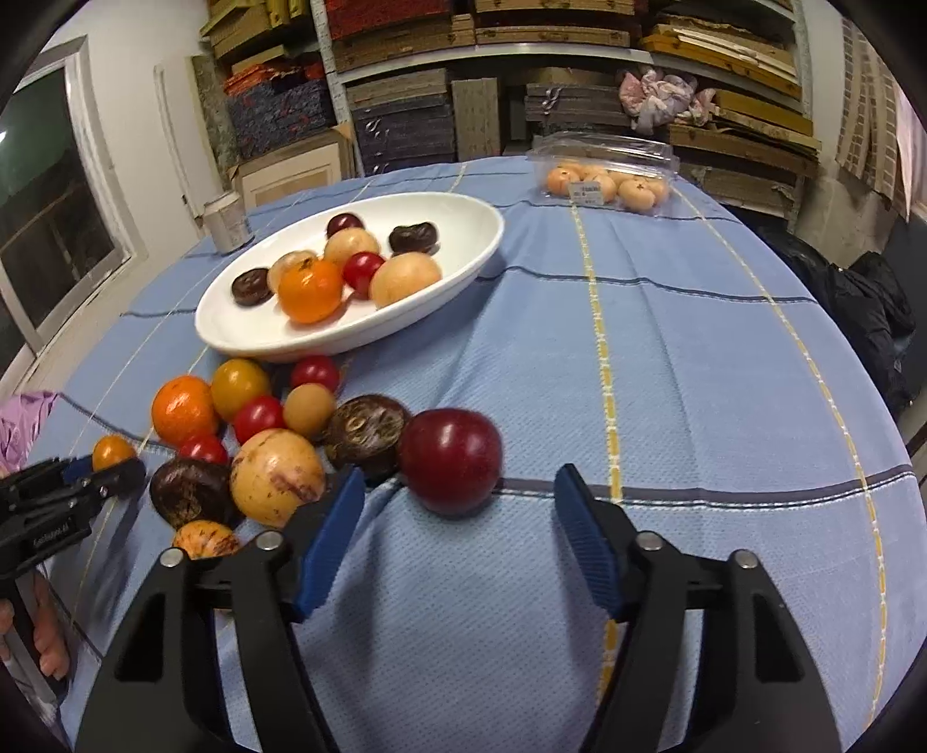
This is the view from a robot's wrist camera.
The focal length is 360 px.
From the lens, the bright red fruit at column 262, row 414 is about 156 mm away.
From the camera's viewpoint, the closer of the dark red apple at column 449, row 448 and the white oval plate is the dark red apple.
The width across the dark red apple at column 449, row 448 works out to 37 mm.
